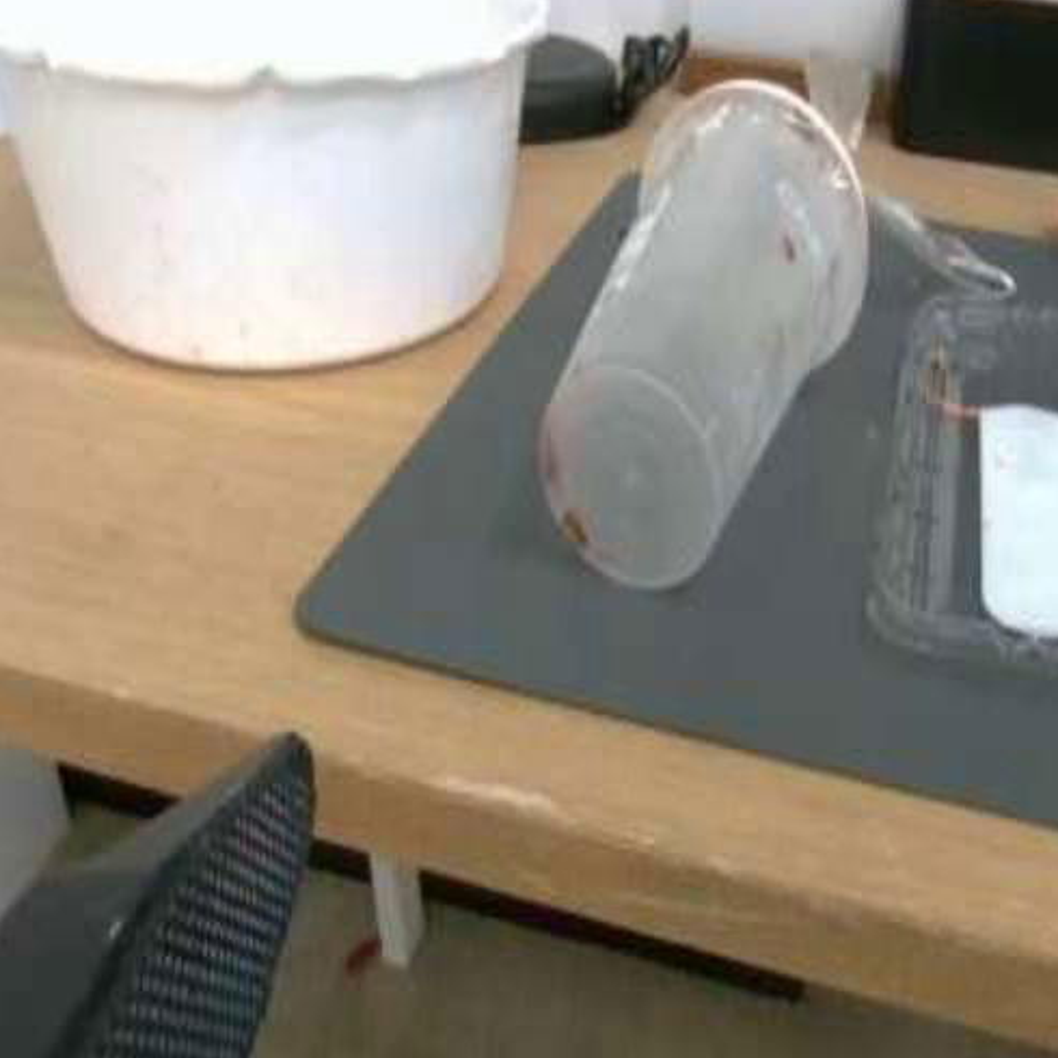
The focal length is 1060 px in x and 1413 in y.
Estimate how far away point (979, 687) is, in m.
0.29
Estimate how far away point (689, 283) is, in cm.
30.9
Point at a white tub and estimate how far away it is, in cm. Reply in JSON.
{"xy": [262, 117], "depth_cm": 34.8}
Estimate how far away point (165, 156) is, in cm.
35.3
